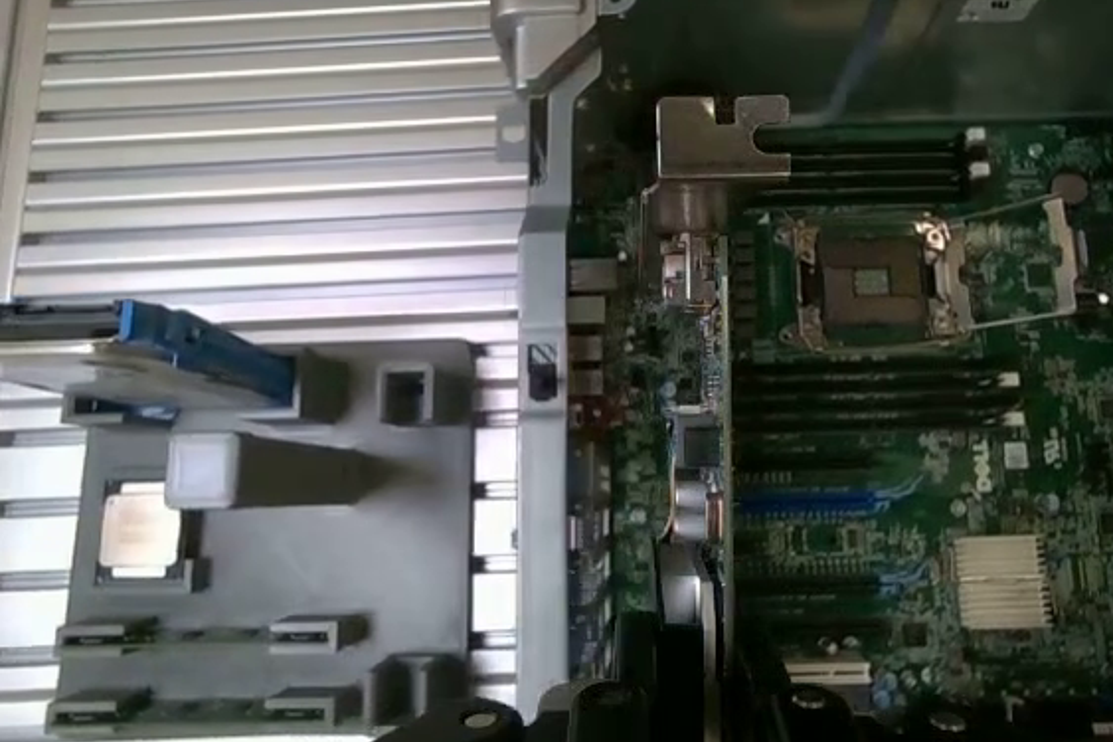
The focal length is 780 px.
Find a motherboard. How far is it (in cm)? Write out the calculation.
Pixel: (906, 388)
Edges: (872, 131), (882, 709)
Size in pixels = √((882 - 872)² + (709 - 131)²) = 578 px
Real size ≈ 30.8 cm
Distance from the camera = focal length × real size / size in pixels = 780 × 30.8 / 578 = 41.6 cm
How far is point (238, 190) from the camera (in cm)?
47.1
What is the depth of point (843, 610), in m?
0.394
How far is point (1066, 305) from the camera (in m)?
0.375
